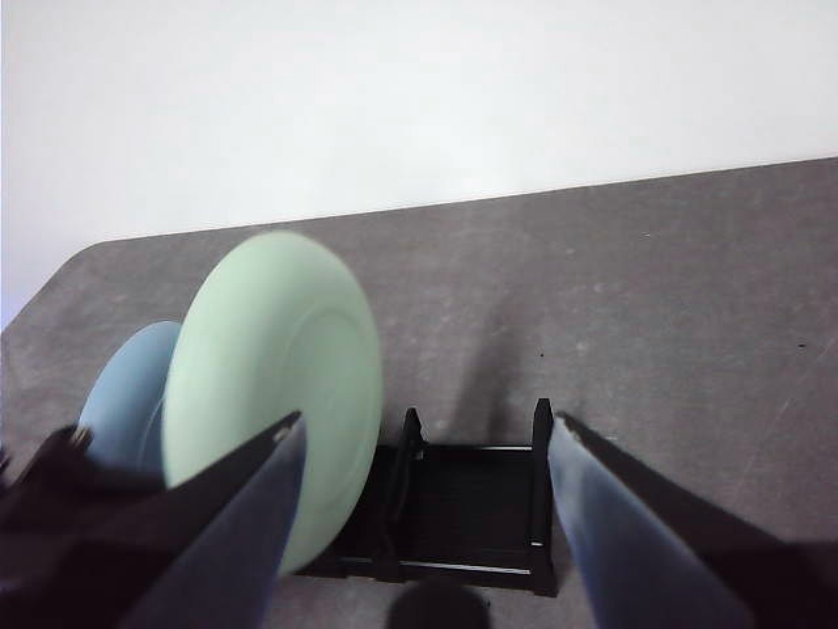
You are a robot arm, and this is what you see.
In the pointing direction, the distance still to close between the jaws and the blue plate at (122, 400) is 10.2in.
The off-center distance of the blue plate at (122, 400) from the gripper centerline is 8.4in to the left.
